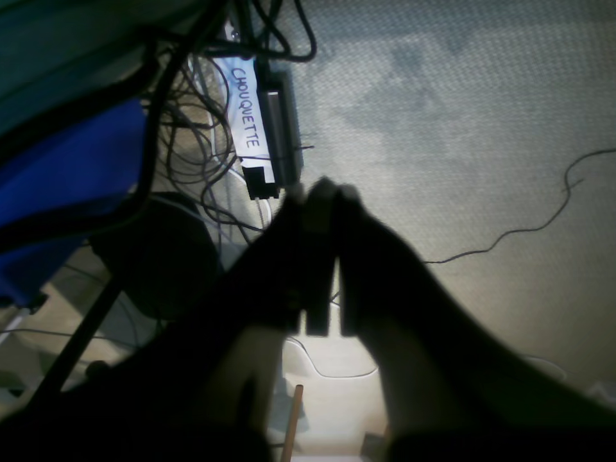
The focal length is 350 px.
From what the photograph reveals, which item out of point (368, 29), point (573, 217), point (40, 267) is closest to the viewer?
point (40, 267)

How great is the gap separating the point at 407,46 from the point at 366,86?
9.0cm

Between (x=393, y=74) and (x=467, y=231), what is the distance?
1.347 ft

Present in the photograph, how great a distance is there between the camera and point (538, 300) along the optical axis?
0.93 meters

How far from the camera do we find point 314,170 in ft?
2.39

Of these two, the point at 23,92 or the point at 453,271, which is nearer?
the point at 23,92

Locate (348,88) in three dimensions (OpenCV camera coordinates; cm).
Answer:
(7.2, -25.2, 62.0)

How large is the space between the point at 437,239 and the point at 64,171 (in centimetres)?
78.9

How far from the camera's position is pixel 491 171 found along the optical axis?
70.4 centimetres

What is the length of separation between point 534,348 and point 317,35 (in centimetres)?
109.7

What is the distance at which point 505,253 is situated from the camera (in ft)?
2.75

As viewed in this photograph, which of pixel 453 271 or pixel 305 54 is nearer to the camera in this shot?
pixel 305 54

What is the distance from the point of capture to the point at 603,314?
3.118 ft

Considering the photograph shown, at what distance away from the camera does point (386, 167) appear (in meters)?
0.71

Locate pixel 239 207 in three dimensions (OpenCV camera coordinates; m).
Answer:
(-0.149, -0.051, 0.780)

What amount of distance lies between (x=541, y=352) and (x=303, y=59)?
112.4cm

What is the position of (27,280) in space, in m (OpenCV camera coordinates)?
(-0.109, 0.019, 0.142)

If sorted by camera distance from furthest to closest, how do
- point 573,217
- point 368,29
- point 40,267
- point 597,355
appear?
point 597,355
point 573,217
point 368,29
point 40,267

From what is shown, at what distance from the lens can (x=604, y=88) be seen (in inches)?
23.16

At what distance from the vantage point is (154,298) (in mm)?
969

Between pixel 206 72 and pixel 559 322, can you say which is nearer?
pixel 206 72

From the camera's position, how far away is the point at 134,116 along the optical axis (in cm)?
19.9

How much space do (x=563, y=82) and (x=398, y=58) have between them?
11.70 inches
